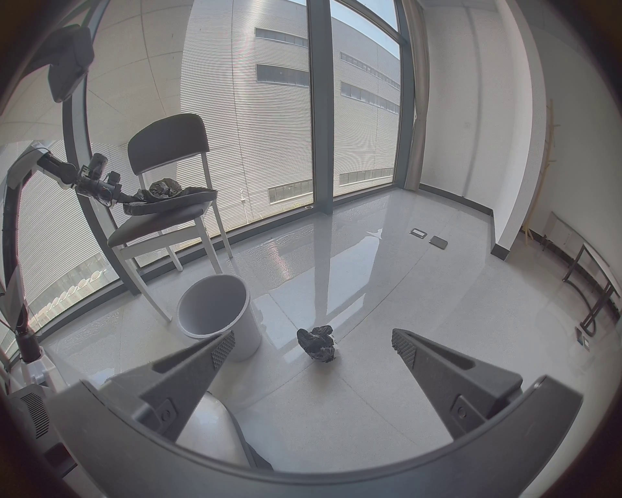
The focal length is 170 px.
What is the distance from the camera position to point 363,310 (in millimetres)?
662

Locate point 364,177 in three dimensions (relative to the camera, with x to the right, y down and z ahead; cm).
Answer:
(60.6, -80.6, 174.9)

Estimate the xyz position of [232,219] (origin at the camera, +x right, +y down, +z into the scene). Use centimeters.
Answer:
(-54.3, -20.6, 109.5)

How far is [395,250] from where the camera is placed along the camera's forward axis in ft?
3.22

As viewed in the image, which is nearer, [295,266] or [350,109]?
[295,266]

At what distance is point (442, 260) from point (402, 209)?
79.3 cm

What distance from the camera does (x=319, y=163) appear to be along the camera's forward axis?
1.23 meters

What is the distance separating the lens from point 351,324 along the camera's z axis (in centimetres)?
61.4

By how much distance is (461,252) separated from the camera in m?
0.93

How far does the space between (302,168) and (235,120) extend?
0.60 meters

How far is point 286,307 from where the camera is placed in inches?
27.25

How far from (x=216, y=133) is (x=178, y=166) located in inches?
11.85

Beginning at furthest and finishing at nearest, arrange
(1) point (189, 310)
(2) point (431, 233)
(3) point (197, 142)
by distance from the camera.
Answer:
(2) point (431, 233)
(3) point (197, 142)
(1) point (189, 310)

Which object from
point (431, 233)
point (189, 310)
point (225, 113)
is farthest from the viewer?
point (431, 233)

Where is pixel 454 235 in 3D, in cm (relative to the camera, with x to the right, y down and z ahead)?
(117.6, -11.2, 110.1)

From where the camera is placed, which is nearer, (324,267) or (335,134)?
(324,267)

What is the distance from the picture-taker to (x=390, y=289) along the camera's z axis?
73.9 centimetres

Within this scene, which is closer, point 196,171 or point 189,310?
point 189,310

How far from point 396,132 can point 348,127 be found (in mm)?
1004

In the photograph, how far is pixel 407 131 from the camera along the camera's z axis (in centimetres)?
171.3

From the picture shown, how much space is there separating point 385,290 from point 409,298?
12.0 centimetres

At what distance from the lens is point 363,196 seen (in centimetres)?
176.4

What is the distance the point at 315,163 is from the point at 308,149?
12.6 cm
